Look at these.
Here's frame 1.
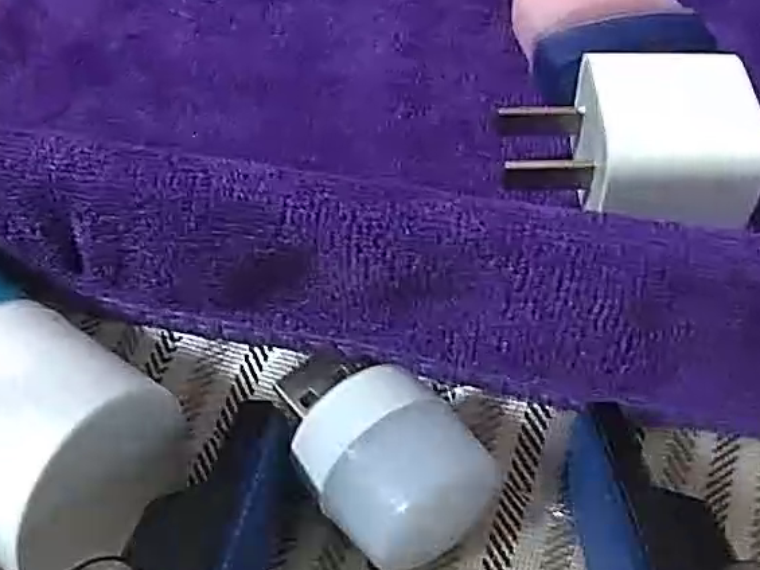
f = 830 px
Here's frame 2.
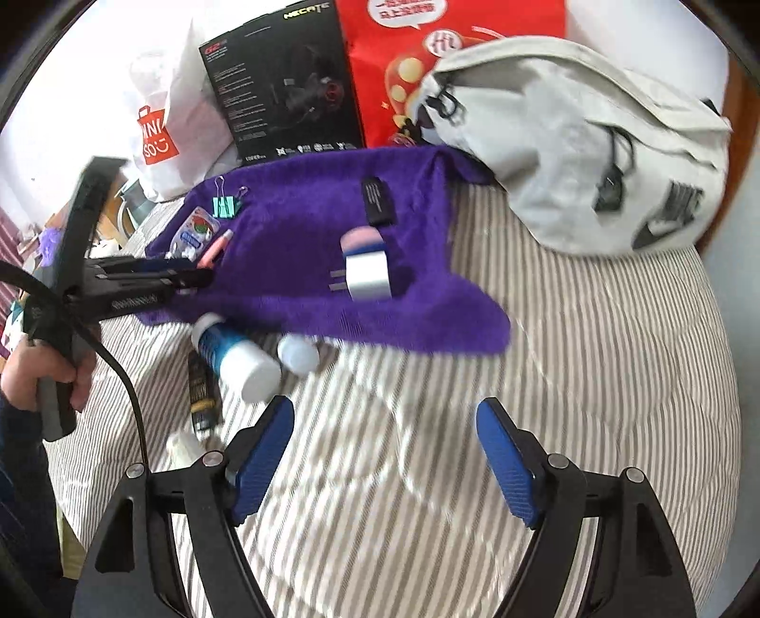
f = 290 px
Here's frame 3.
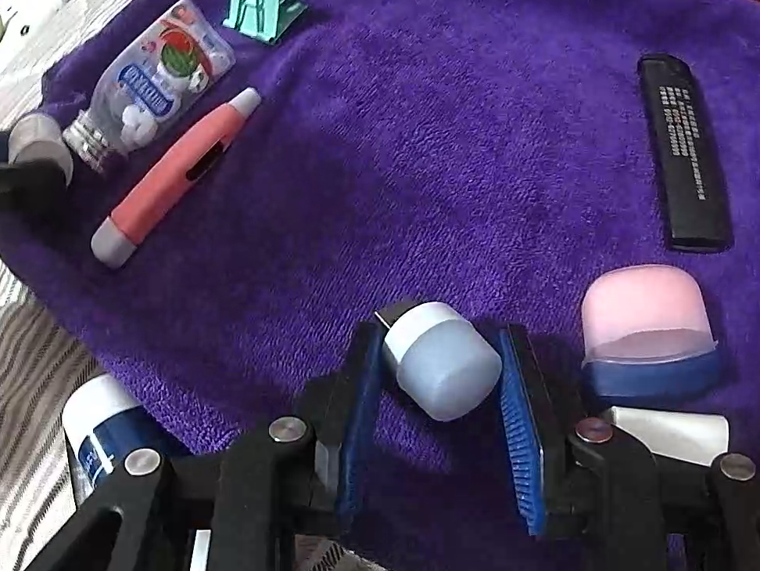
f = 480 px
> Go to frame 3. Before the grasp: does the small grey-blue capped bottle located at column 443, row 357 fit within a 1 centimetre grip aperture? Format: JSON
{"answer": false}
